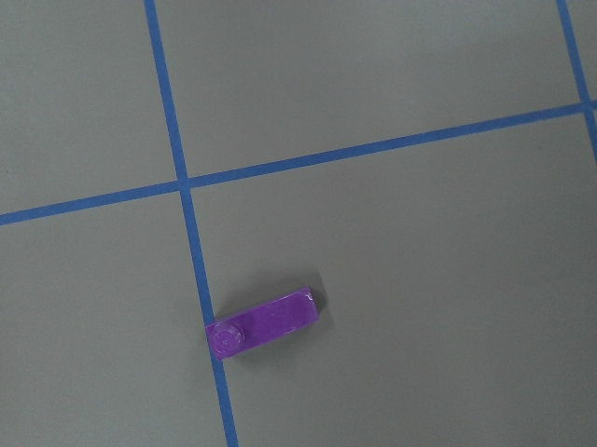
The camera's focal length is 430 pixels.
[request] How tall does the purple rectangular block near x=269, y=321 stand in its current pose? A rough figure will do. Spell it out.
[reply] Six centimetres.
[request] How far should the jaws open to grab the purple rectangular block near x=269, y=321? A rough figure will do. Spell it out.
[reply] Three centimetres.
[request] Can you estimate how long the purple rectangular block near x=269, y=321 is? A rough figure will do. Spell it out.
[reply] Ten centimetres.
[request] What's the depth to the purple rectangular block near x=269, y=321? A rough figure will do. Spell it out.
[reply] Thirty-seven centimetres.
